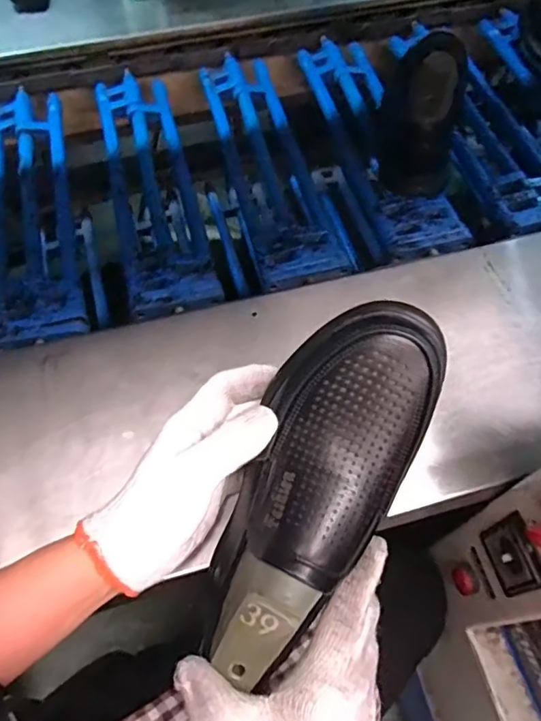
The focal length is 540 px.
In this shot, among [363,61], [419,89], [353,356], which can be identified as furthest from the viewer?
[363,61]

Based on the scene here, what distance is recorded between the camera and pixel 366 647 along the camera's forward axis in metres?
0.340

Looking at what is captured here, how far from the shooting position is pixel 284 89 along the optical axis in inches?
31.82

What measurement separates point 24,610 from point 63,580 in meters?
0.025

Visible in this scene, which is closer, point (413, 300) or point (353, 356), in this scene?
point (353, 356)

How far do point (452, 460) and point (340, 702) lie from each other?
21.5 centimetres

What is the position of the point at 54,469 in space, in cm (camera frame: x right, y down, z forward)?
(-17.7, 9.0, 44.5)

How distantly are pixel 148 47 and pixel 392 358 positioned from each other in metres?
0.665

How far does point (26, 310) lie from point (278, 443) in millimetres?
358

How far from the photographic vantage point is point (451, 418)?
47.0cm

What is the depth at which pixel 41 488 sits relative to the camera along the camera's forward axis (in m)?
0.439

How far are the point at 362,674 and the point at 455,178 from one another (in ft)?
1.721

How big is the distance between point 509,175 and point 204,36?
451 mm

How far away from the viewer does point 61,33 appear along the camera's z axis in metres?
0.762

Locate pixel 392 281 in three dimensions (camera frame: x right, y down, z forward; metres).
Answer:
(0.118, -0.077, 0.525)

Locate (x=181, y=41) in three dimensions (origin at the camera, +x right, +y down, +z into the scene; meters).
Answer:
(-0.123, -0.440, 0.748)

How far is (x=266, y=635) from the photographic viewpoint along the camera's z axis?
0.306 metres

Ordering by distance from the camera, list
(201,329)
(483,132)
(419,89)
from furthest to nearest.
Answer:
(483,132), (419,89), (201,329)

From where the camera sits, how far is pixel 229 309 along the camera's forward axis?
519mm

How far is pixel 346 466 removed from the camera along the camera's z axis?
306 millimetres

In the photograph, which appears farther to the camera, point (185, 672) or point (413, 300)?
point (413, 300)

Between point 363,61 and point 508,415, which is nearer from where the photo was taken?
point 508,415

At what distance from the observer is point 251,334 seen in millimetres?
502
